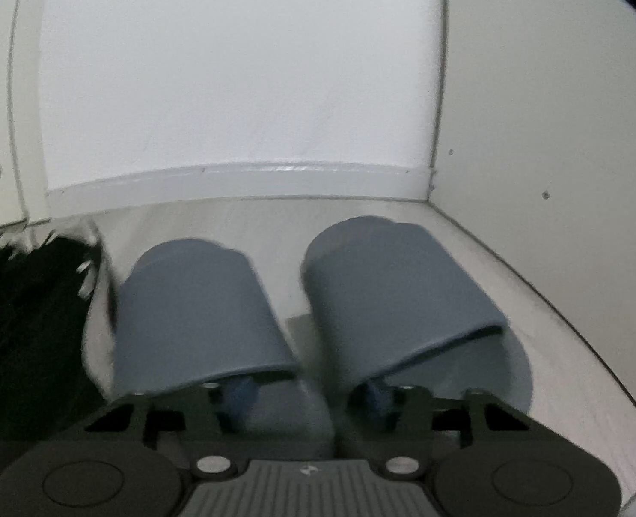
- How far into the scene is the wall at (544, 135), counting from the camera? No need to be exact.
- roughly 307 mm
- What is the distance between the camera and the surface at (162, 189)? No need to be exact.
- roughly 499 mm
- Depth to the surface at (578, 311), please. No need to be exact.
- roughly 265 mm
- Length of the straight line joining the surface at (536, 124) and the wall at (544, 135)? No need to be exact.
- roughly 21 mm
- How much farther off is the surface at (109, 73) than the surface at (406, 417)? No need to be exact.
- roughly 304 mm
